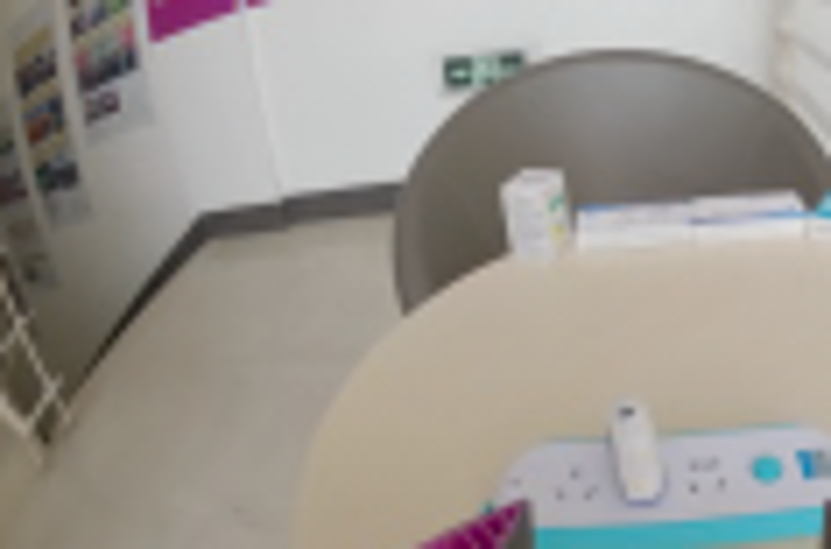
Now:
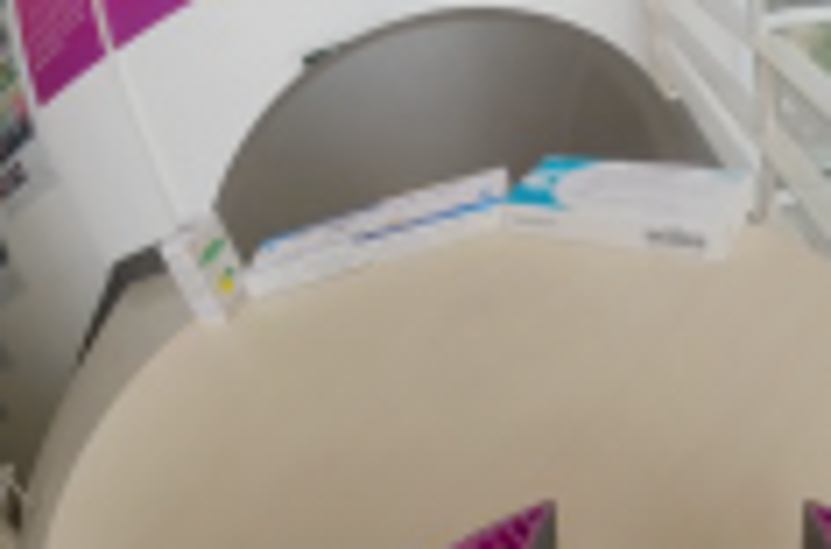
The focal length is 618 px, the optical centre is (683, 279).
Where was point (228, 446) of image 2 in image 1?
[612, 349]
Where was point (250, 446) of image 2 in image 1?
[638, 350]
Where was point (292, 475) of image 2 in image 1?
[695, 369]
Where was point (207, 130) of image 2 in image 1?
[332, 108]
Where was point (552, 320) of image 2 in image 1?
out of view
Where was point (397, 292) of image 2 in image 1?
[735, 263]
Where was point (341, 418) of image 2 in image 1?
[727, 336]
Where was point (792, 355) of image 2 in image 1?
out of view
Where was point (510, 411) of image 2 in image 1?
out of view
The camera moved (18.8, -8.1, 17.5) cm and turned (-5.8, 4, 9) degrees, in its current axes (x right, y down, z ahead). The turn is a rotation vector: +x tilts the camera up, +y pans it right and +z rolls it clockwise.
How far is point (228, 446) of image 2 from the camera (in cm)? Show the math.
In image 1: (612, 349)
Lens distortion: too large to triangulate
Depth ≈ 27.6 cm
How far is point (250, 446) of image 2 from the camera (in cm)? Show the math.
In image 1: (638, 350)
Lens distortion: too large to triangulate
Depth ≈ 27.6 cm
